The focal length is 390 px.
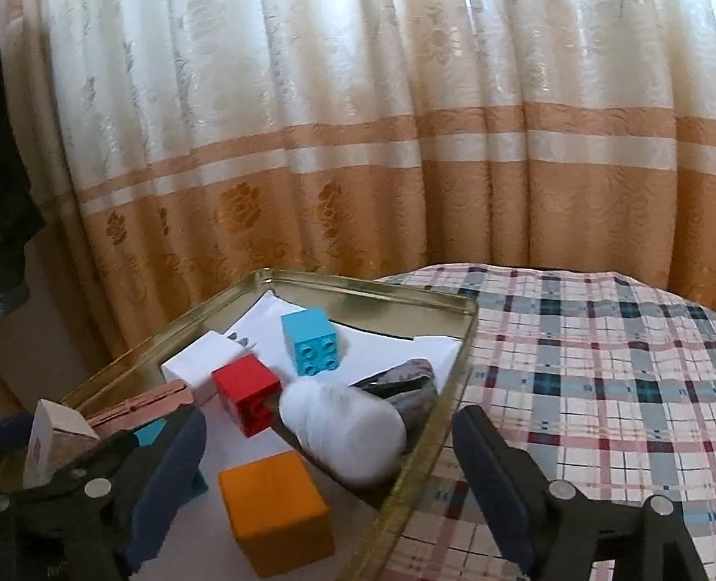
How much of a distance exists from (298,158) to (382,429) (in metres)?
0.419

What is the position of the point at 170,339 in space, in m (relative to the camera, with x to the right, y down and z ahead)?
(-0.138, 0.035, 0.260)

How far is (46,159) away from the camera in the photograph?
29.00 inches

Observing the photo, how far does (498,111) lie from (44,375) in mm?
1492

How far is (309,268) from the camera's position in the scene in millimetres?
557

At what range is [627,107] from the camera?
0.304 m

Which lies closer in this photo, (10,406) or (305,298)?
(305,298)

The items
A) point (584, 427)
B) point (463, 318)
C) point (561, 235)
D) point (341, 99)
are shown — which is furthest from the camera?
point (341, 99)

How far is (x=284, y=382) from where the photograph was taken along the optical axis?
0.265m

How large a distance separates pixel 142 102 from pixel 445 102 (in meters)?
0.541

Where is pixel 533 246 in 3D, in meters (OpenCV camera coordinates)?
(0.213, -0.054, 0.432)

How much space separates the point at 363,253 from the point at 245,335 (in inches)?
12.11

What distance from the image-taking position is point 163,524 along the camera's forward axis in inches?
2.68

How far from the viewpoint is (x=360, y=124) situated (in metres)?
0.517

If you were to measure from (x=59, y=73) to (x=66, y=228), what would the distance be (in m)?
0.424

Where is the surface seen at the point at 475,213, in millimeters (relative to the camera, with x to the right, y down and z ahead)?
(146, -96, 459)

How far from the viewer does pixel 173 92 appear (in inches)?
22.60

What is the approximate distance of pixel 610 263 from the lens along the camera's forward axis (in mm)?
389

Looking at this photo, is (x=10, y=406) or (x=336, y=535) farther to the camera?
(x=10, y=406)

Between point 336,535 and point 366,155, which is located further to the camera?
point 366,155

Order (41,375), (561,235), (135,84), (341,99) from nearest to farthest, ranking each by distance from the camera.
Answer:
(561,235), (341,99), (135,84), (41,375)

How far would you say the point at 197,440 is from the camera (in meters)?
0.096

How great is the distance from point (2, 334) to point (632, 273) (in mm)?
1557
